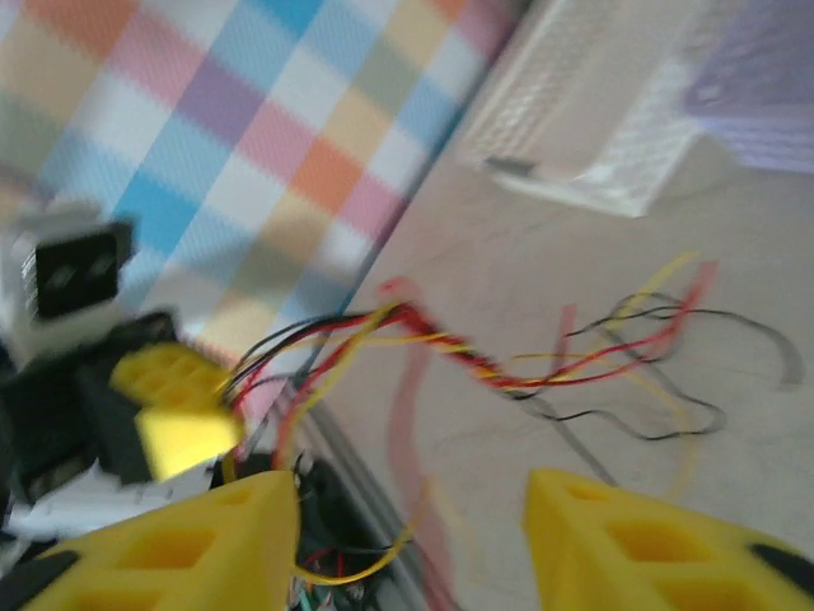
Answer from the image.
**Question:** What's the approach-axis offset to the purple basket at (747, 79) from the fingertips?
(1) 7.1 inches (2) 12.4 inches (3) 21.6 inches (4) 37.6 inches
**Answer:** 2

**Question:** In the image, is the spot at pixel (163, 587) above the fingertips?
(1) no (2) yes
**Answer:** 1

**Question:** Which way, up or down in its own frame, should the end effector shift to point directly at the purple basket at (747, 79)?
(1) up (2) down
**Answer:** 1

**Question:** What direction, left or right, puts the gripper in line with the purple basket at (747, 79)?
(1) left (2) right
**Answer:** 2

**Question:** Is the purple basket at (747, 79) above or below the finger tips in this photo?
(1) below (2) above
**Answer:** 2

